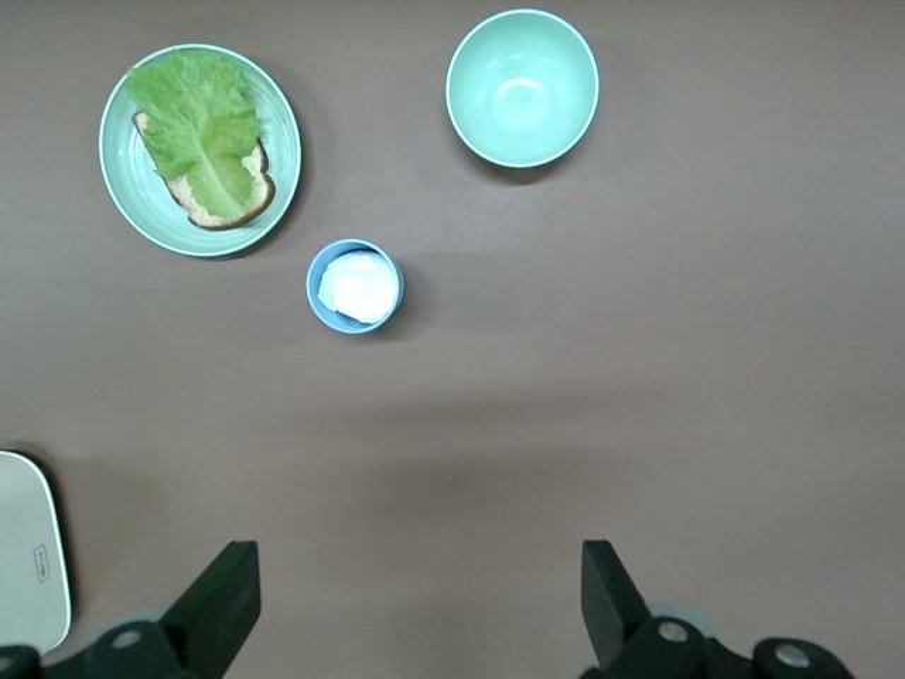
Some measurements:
Question: will need to grip the green bowl @ (523, 81), how wide is it
Use mm. Return JSON.
Answer: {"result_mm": 134}

Question: Checking: how far is the green bowl @ (523, 81) from my camera right now? Use mm. Return JSON.
Answer: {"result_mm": 522}

